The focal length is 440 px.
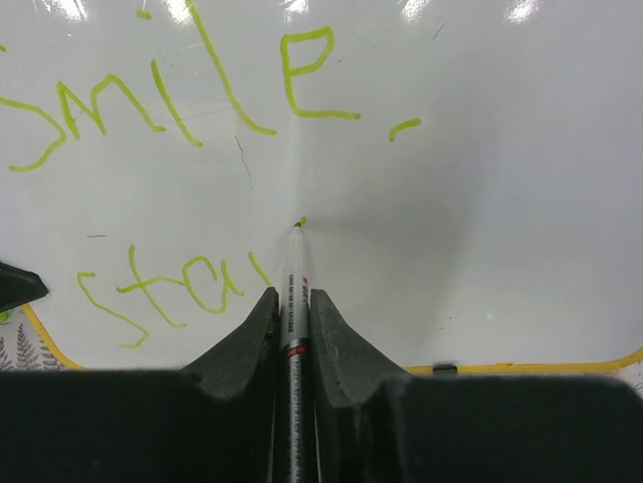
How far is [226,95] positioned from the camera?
6.93 inches

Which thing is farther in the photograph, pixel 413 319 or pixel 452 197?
pixel 413 319

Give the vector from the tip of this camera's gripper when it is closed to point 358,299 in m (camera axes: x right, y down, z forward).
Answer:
(0.028, 0.011, 0.082)

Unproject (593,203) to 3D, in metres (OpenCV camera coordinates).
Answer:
(0.121, -0.017, 0.198)

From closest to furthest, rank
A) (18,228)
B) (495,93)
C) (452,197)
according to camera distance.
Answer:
(495,93)
(452,197)
(18,228)

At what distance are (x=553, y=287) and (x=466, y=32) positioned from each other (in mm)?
133

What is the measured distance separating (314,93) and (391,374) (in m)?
0.128

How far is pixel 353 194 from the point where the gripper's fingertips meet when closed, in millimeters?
69

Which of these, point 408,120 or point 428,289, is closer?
point 408,120

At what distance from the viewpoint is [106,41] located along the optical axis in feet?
0.541

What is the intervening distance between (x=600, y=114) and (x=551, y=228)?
2.09 inches

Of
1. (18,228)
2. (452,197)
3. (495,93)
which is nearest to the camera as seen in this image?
(495,93)

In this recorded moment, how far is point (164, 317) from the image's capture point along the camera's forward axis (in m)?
0.248

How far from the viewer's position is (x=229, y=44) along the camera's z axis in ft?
0.542

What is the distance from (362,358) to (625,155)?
16.5 cm

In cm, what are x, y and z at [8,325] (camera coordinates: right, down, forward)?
(-24.4, 6.5, 32.3)

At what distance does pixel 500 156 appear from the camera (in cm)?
18.8

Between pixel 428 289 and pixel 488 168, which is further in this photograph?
pixel 428 289

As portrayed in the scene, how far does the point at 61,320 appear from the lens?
25.7 cm

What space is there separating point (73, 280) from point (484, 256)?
22.1cm

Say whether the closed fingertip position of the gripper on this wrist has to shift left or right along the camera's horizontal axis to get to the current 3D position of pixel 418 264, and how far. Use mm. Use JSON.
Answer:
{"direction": "right", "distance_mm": 56}

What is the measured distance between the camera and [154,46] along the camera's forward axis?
0.166m

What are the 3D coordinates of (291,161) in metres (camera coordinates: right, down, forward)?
(-0.013, -0.035, 0.192)

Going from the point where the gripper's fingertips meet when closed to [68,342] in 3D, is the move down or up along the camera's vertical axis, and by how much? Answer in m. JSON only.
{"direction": "down", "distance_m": 0.045}

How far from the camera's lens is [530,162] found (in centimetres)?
18.9

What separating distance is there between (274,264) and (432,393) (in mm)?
191

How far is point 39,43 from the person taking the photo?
16.5 centimetres
